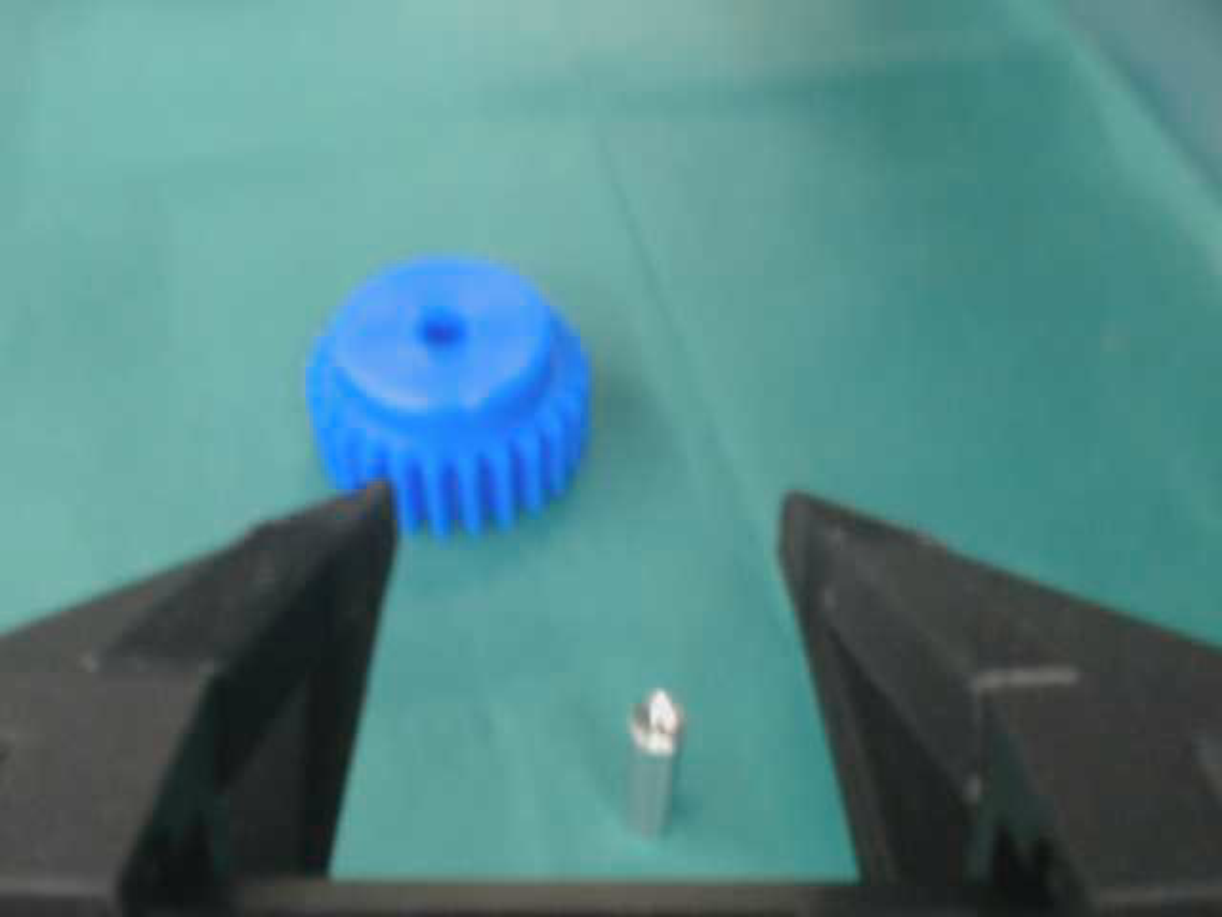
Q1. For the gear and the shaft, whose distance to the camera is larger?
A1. The gear.

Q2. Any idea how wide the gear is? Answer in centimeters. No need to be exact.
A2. 8 centimetres.

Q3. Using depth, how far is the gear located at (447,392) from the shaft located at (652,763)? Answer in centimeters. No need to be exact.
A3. 11 centimetres.

